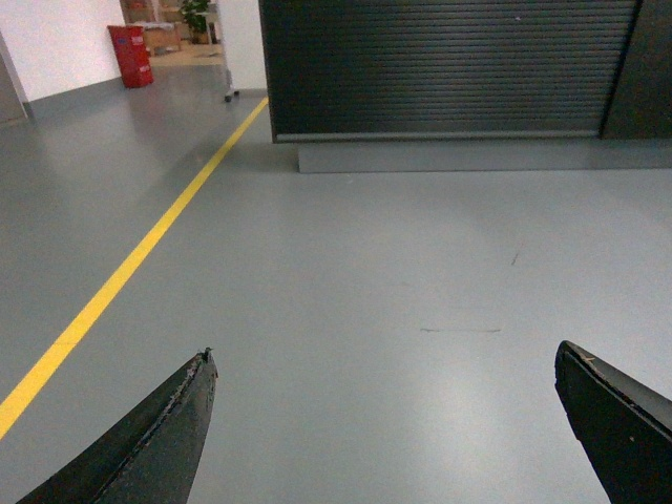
Has the spot at pixel (167, 229) got more than 1 m of space between it and the camera? True or false?
true
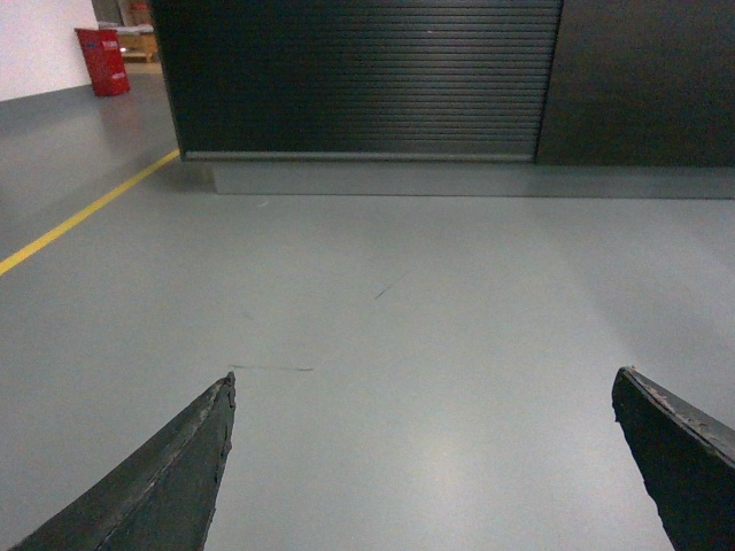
Has the spot at pixel (459, 161) got more than 1.3 m of space between it and the camera? True or false?
true
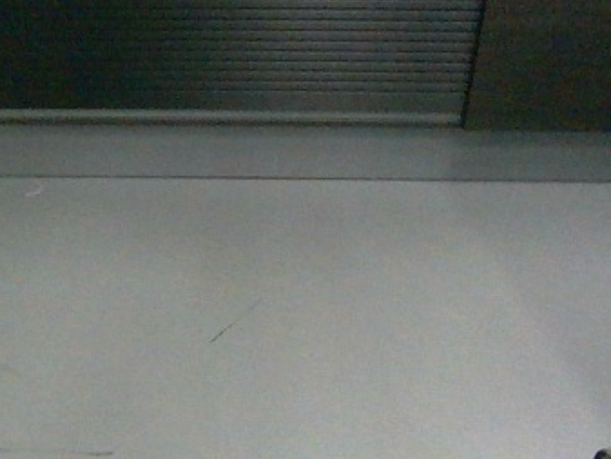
Has the spot at pixel (187, 6) got more than 1 m of space between it and the camera? True or false?
true
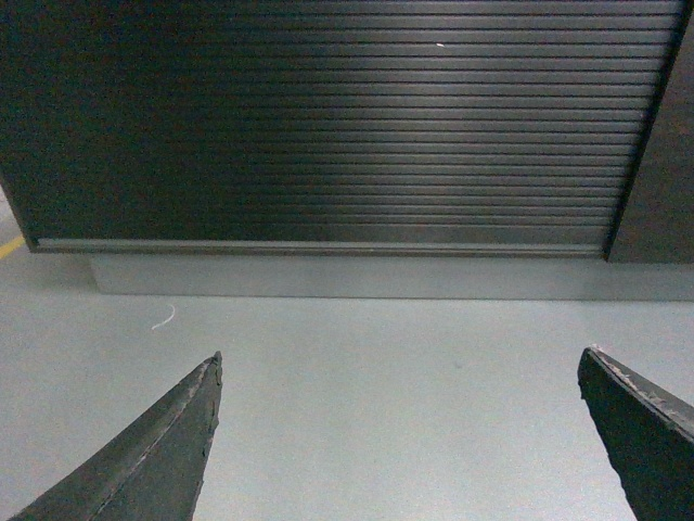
Has the spot at pixel (496, 490) got more than 0.52 m of space between it and the camera? True or false?
true
